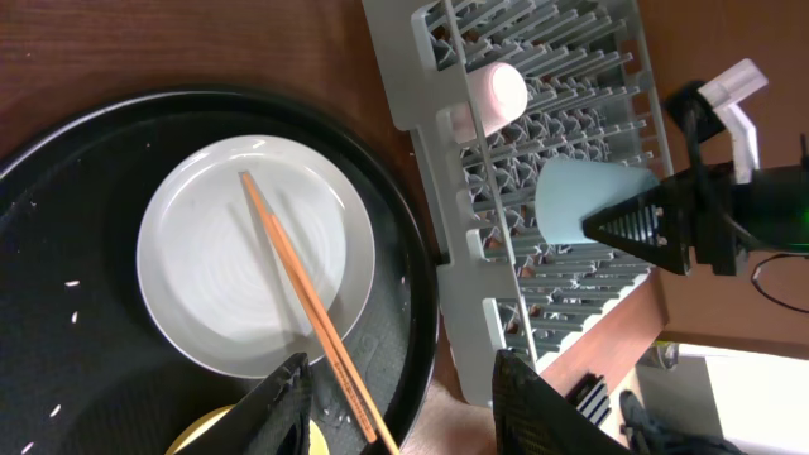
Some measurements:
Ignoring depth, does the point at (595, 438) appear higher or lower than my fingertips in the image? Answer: lower
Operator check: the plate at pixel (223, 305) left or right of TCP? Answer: left
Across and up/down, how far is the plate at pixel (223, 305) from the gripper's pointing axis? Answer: 13.8 centimetres left and 11.6 centimetres down
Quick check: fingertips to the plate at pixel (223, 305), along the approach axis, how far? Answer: 18.1 centimetres
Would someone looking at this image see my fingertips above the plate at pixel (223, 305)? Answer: no
